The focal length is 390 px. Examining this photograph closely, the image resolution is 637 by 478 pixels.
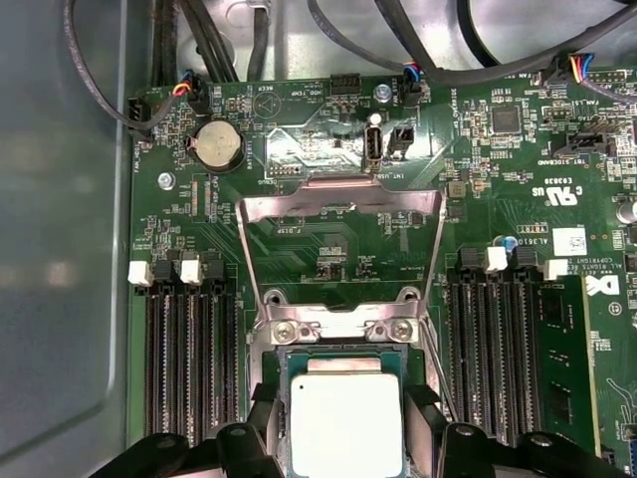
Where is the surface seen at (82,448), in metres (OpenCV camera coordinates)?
(-0.084, 0.072, 0.138)

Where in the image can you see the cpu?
(345, 419)

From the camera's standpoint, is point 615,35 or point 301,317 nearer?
point 301,317

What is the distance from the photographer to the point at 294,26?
19.1 centimetres

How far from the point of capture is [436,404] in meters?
0.13

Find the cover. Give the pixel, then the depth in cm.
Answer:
(300, 204), 16.6 cm

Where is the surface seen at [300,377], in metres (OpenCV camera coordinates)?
(-0.007, 0.052, 0.152)

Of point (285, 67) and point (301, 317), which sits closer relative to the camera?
point (301, 317)

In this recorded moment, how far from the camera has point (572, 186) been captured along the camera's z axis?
163mm

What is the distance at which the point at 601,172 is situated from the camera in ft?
0.53

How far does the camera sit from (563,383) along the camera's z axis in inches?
5.38

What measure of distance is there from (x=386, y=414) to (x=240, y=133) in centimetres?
12.6

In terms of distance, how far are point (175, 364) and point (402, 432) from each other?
93mm

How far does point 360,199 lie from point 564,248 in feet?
0.28

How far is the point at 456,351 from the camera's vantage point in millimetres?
156

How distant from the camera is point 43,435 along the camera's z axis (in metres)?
0.12

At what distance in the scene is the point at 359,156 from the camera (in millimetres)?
168

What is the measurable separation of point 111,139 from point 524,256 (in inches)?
6.65
